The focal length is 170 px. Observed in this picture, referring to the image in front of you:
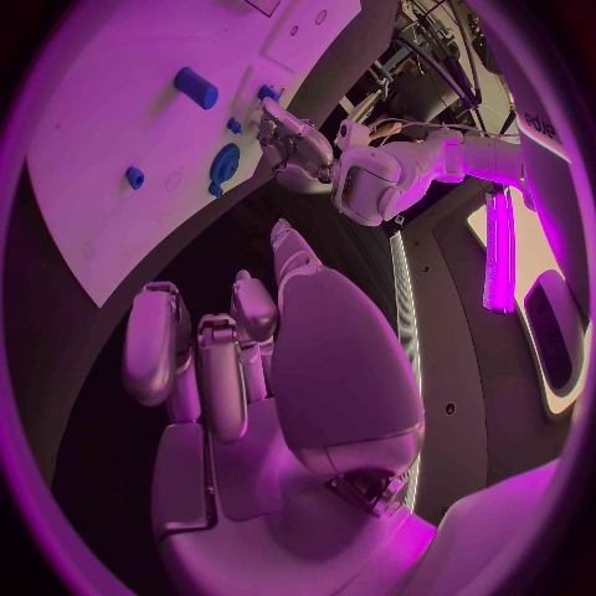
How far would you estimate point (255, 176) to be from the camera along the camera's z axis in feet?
1.400

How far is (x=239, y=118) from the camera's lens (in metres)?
0.182

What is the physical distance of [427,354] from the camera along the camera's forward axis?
117.2cm

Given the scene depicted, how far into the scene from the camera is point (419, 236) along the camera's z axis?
78.50 inches

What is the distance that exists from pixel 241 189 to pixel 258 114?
0.210 metres

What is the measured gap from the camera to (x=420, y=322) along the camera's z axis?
139.3 centimetres

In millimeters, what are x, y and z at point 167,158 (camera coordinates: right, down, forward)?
(-137, -121, 124)

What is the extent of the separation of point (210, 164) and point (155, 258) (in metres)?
0.162

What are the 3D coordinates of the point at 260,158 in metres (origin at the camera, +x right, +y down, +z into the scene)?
(-0.086, -0.284, 0.362)

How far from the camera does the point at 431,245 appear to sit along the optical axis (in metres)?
1.741

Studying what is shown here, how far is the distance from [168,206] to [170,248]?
0.110 m

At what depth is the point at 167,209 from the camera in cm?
17.9

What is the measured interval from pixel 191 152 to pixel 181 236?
166 mm

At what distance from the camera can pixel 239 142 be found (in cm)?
23.0

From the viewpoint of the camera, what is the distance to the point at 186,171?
17.0 cm

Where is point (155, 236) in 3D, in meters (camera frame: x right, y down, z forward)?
(-0.204, -0.072, 0.189)
